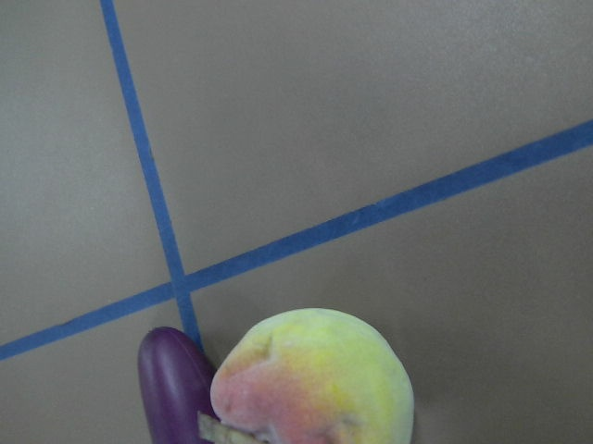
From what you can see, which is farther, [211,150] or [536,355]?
[211,150]

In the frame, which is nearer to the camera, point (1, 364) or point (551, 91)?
point (551, 91)

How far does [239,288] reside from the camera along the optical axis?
23.3 cm

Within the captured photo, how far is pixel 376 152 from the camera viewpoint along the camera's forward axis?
0.687 ft

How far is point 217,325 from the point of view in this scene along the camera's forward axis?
237 millimetres

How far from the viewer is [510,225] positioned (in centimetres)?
18.4

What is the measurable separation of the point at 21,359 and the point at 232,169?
206 mm

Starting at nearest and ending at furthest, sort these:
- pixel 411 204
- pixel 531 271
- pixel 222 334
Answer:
pixel 531 271 → pixel 411 204 → pixel 222 334

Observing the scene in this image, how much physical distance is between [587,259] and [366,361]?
10.0 cm

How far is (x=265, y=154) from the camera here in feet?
0.763

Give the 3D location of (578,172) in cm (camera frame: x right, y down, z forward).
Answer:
(11.6, -2.0, 17.6)

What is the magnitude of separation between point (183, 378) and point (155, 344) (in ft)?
0.080

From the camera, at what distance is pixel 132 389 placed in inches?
10.13

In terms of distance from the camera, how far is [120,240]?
0.268 meters

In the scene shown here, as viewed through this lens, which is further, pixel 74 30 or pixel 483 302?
pixel 74 30

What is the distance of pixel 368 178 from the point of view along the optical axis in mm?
210

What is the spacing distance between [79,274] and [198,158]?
115 millimetres

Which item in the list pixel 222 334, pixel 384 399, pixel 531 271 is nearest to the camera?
pixel 384 399

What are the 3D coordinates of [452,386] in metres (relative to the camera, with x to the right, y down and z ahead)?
(0.069, 0.073, 0.188)

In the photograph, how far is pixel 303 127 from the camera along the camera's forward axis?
22.5 cm

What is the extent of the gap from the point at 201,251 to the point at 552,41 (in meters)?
0.199

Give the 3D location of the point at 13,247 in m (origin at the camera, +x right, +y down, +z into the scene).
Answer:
(-0.202, 0.019, 0.304)

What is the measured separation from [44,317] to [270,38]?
23.5 centimetres
